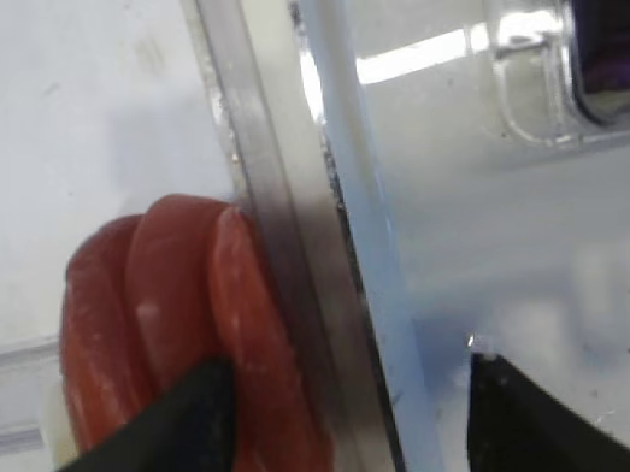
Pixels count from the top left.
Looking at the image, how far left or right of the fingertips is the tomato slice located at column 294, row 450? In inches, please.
left 0.5 inches
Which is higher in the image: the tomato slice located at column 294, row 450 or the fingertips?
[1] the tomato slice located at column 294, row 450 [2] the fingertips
2
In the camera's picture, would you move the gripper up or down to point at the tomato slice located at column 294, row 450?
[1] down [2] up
1
